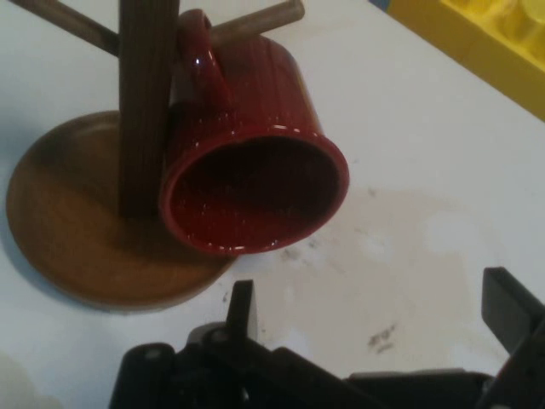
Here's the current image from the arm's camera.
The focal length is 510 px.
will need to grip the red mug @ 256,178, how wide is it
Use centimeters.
Approximately 8.1 centimeters

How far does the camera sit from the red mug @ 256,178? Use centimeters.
Approximately 33.3 centimeters

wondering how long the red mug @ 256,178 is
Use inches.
Approximately 4.8 inches

